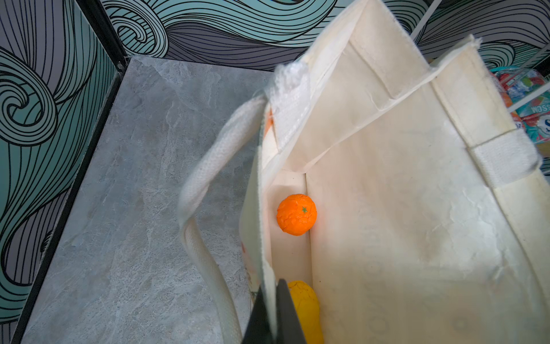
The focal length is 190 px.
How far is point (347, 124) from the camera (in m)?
0.20
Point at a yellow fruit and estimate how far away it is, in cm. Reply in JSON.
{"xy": [302, 294], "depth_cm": 28.7}
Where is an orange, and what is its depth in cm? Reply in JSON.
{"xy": [296, 210], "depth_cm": 32.2}
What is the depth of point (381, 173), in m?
0.24
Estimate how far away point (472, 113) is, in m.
0.16
